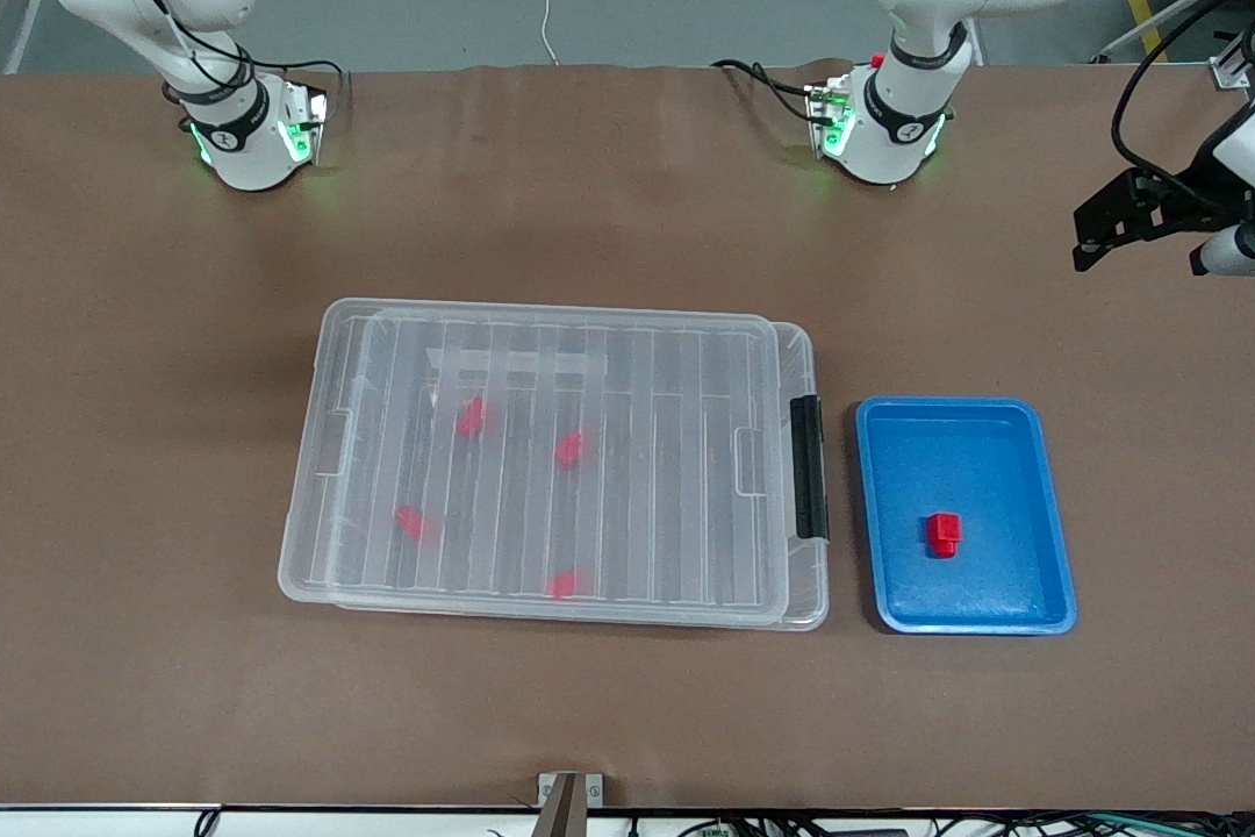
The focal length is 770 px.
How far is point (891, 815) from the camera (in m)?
0.965
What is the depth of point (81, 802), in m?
0.976
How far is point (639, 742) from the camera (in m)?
0.986
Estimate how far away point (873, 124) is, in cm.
120.1
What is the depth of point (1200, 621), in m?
1.021
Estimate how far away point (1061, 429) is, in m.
1.128
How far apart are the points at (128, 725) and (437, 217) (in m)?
0.868
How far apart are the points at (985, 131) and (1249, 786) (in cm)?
102.9
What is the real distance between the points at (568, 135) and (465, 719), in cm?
94.9
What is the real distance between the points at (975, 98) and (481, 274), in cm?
92.5
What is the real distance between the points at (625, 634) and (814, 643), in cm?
25.1
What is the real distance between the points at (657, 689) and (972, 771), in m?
0.405
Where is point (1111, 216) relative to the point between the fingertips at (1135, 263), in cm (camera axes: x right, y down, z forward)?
-7.4, -1.8, -7.5
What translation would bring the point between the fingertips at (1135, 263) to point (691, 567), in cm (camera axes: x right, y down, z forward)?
-31.5, 29.8, 26.3
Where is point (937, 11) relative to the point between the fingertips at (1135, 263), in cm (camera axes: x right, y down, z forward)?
0.8, -38.8, 34.6
